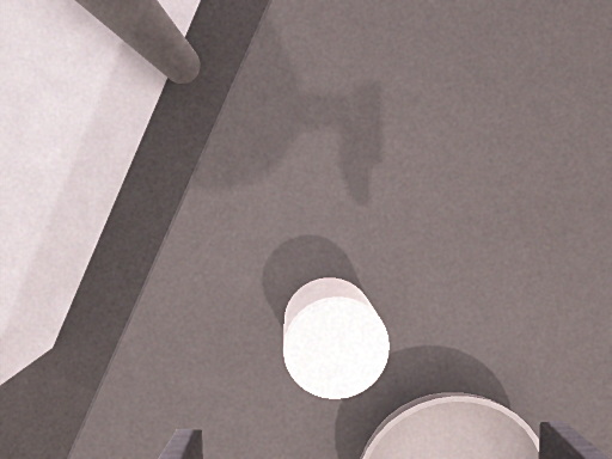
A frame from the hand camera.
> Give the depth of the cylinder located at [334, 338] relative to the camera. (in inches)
7.8 inches
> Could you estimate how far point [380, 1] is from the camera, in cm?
22.1 centimetres
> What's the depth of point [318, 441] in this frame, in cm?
25.0 centimetres
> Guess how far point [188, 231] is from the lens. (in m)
0.231 metres
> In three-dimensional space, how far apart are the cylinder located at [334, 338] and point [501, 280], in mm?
110 millimetres
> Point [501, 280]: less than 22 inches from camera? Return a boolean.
True
